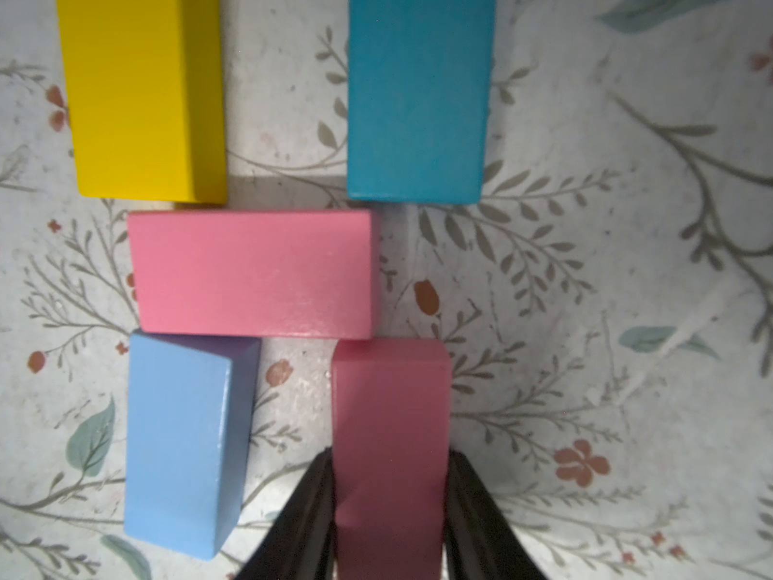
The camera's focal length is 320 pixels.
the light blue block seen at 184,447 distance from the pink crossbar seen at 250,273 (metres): 0.051
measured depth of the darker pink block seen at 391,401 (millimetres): 81
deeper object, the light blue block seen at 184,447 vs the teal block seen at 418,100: light blue block
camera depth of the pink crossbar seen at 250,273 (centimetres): 7.8
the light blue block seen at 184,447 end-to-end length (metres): 0.061
